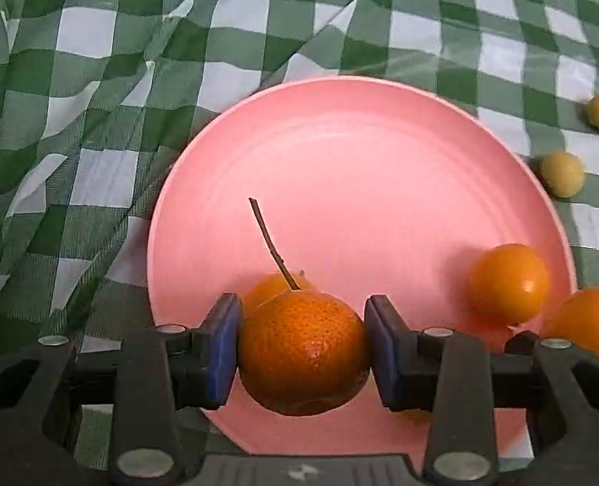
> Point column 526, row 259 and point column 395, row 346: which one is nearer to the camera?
point column 395, row 346
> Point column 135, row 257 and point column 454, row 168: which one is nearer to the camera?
point column 135, row 257
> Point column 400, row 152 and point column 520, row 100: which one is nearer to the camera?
point column 400, row 152
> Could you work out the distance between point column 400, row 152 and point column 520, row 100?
10.8 centimeters
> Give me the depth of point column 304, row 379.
12.0 centimeters
